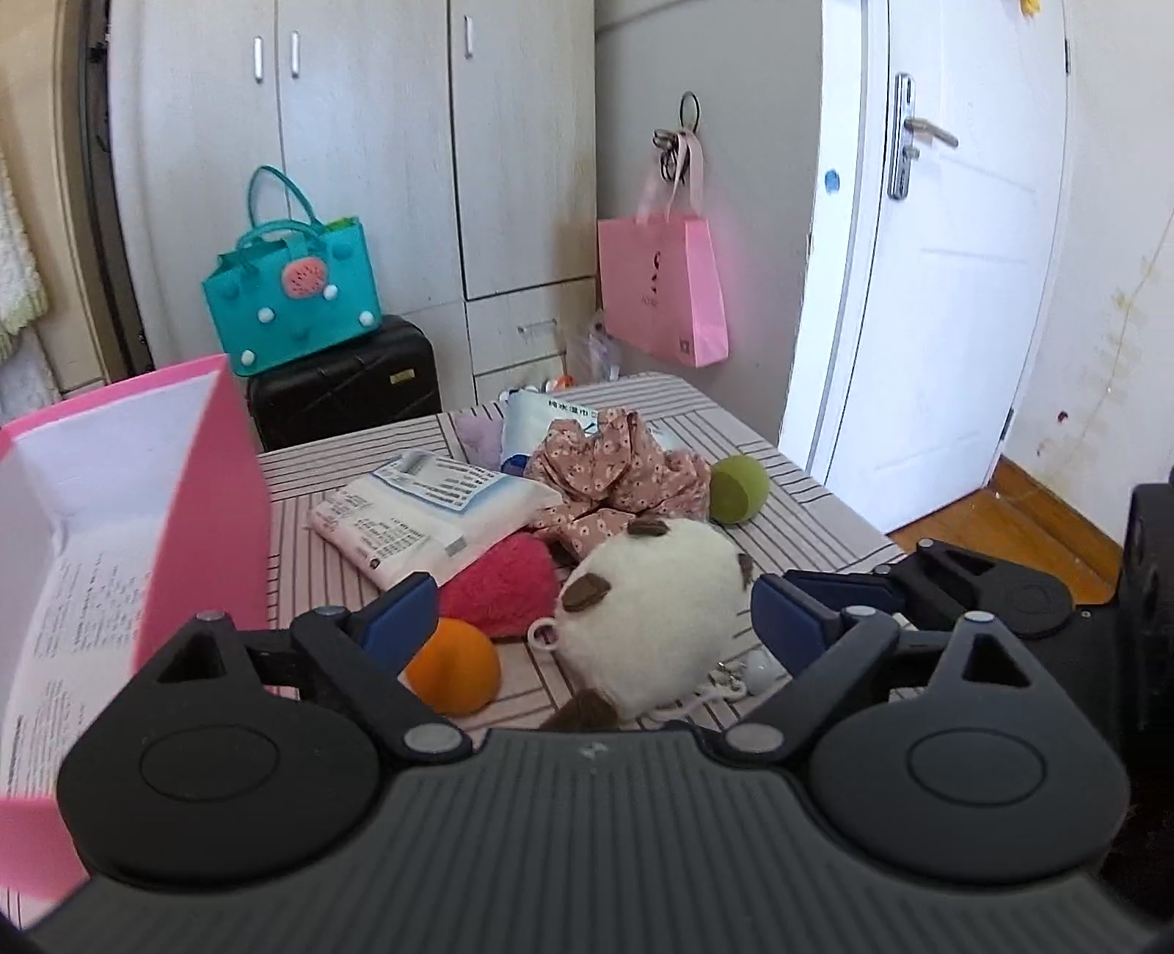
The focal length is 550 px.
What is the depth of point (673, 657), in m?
0.194
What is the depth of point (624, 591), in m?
0.198
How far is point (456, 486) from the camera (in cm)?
27.9
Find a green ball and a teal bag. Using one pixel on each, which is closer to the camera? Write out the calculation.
Green ball: pixel (738, 489), depth ≈ 30.8 cm
Teal bag: pixel (294, 301), depth ≈ 80.5 cm
Depths: 30.8 < 80.5
Closer to the camera: green ball
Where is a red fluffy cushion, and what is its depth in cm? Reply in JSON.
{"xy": [507, 588], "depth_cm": 23.7}
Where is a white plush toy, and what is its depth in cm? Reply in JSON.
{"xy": [654, 610], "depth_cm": 19.4}
